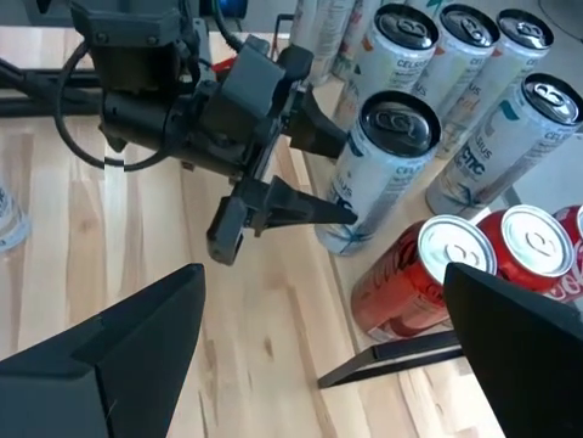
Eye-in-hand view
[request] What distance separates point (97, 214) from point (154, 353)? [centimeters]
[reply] Looks like 47.6 centimeters.
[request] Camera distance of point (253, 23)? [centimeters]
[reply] That's 204.7 centimeters.
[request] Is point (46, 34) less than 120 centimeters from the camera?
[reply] yes
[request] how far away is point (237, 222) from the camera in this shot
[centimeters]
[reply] I'd say 26.5 centimeters.
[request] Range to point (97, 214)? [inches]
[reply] Depth: 19.7 inches.
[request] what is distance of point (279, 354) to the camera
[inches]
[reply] The camera is 18.1 inches from point (279, 354).
